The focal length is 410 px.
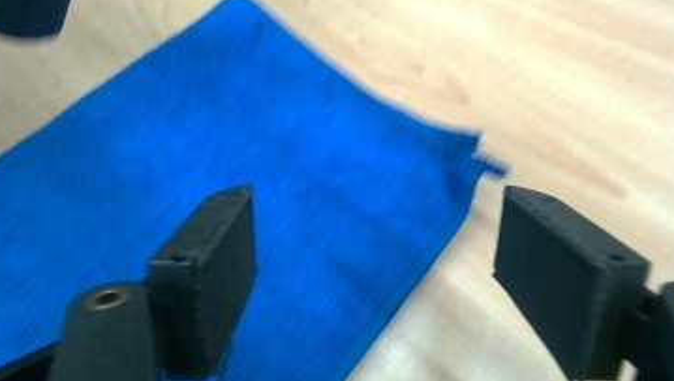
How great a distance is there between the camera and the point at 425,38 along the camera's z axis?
19.9cm

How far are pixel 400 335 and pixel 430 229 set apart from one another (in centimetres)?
3.9

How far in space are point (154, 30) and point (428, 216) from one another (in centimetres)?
16.5

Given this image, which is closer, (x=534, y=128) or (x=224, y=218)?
(x=224, y=218)

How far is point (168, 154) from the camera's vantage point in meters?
0.167

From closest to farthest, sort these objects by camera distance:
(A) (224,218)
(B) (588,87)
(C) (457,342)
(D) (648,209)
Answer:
1. (A) (224,218)
2. (C) (457,342)
3. (D) (648,209)
4. (B) (588,87)

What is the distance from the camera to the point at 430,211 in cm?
15.2

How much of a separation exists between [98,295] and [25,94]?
17.3 centimetres

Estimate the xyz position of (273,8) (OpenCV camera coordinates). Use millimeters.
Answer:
(-33, -95, 212)

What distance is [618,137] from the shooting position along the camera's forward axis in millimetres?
169

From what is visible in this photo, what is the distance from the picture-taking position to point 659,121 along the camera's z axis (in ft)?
0.567

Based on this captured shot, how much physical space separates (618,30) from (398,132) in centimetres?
13.1

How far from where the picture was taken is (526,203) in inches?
3.44

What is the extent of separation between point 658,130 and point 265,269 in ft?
0.567

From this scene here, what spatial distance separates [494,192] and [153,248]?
130 mm

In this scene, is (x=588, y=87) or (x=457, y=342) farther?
(x=588, y=87)

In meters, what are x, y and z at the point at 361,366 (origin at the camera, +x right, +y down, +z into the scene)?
(0.008, 0.056, 0.130)

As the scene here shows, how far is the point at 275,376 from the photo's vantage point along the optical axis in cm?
12.8

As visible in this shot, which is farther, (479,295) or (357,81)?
(357,81)

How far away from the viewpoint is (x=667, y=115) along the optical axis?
174mm

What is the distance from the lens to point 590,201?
155 mm

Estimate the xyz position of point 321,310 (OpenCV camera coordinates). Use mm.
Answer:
(-5, 40, 137)

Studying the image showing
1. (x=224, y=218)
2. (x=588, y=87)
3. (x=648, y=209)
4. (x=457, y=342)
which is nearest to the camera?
(x=224, y=218)
